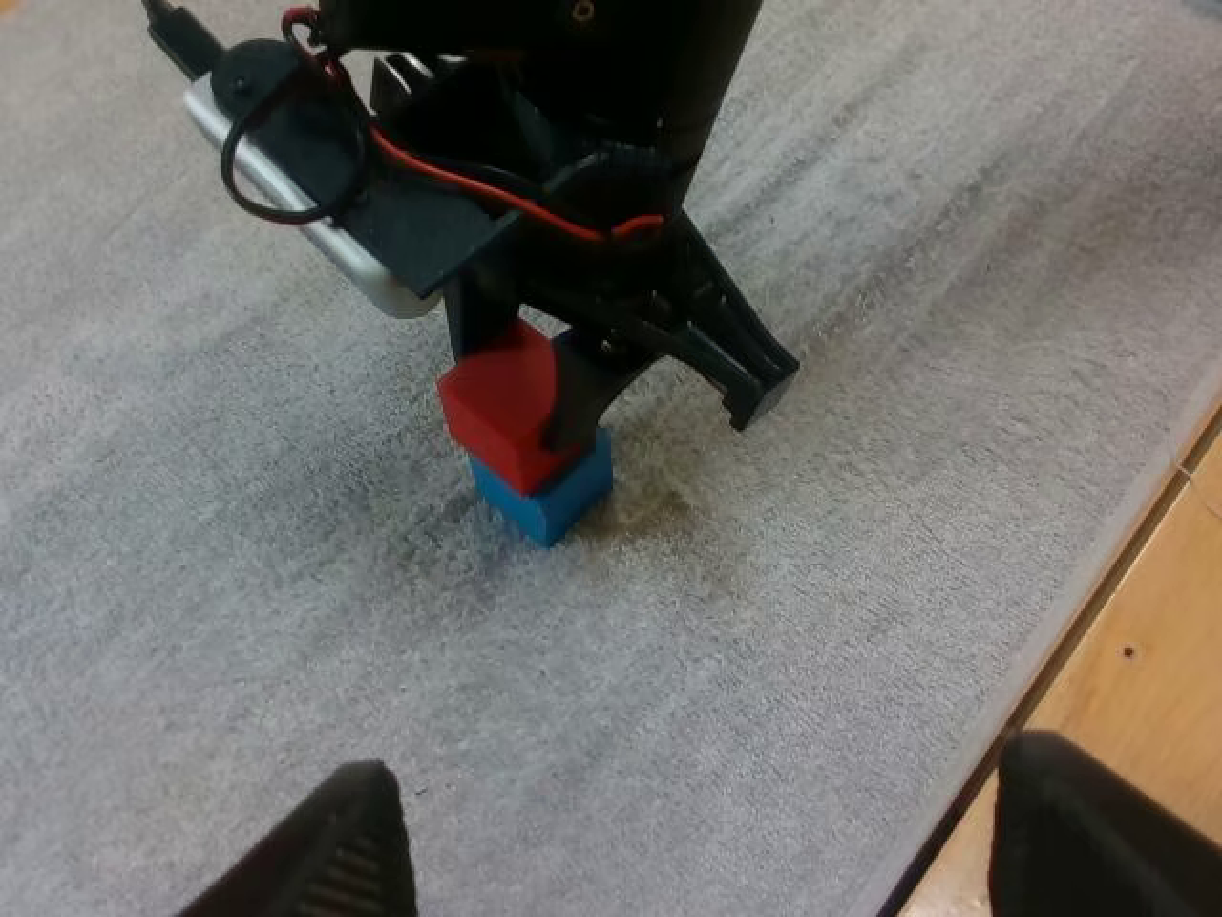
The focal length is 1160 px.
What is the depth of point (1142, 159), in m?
0.53
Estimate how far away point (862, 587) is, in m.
0.43
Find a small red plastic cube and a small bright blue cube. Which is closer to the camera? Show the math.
Small red plastic cube: pixel (499, 404), depth ≈ 37.2 cm
Small bright blue cube: pixel (545, 501), depth ≈ 41.7 cm
Comparison: 37.2 < 41.7
Answer: small red plastic cube
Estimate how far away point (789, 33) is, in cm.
59.6
